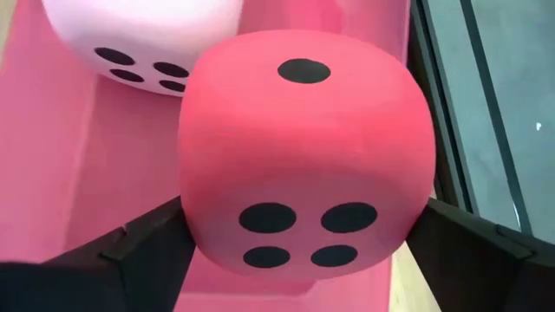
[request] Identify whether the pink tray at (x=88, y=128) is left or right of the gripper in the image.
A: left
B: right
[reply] A
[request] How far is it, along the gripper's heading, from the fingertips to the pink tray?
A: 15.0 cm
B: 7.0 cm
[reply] B
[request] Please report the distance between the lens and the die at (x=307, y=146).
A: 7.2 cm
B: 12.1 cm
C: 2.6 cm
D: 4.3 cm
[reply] A
